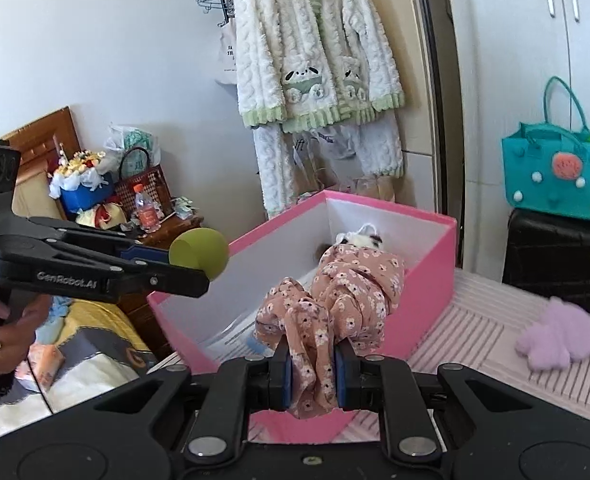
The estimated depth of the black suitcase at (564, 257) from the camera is 28.7 in.
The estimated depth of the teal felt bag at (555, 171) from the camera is 27.2 in.
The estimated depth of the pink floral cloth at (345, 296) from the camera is 5.5 in.
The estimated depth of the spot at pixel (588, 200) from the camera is 26.2 in.
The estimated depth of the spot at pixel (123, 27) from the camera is 46.2 in.
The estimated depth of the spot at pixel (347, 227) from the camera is 20.0 in.
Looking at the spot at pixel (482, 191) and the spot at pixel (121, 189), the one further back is the spot at pixel (121, 189).
